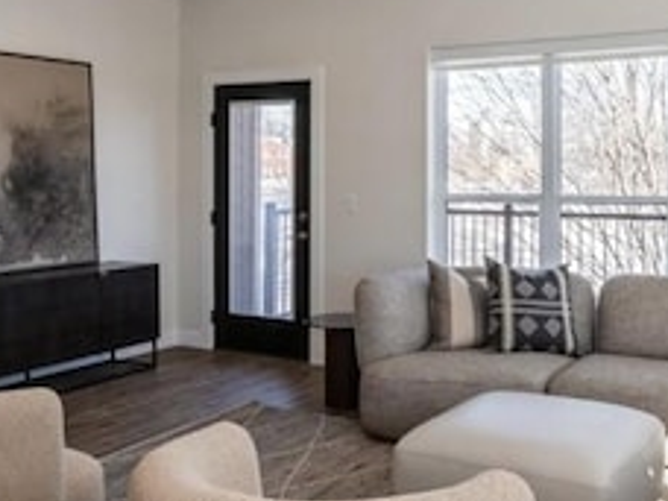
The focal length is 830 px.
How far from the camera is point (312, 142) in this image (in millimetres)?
5890

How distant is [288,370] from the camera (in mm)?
5838

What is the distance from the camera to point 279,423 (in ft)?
15.4

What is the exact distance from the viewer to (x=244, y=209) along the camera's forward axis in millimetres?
6365

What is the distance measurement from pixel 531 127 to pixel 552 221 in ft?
1.99

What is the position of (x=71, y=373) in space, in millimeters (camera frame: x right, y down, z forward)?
(-1637, 751, 5687)

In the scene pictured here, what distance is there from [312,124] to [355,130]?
0.37 metres

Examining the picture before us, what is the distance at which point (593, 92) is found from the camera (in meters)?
4.87

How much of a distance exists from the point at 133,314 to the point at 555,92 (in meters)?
3.12

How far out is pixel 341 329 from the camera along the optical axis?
191 inches

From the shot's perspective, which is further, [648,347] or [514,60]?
[514,60]

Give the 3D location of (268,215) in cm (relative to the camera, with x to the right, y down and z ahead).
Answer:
(-46, -29, 627)

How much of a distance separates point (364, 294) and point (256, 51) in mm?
2410

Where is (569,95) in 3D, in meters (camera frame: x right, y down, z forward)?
(1.48, -0.97, 4.96)

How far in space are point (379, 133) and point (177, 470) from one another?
4056 mm

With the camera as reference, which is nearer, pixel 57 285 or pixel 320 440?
pixel 320 440

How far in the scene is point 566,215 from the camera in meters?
5.05

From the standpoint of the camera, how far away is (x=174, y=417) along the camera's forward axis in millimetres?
4834

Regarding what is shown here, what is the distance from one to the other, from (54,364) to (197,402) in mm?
971

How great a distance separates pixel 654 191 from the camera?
4.70m

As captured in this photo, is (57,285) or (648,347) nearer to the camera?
(648,347)
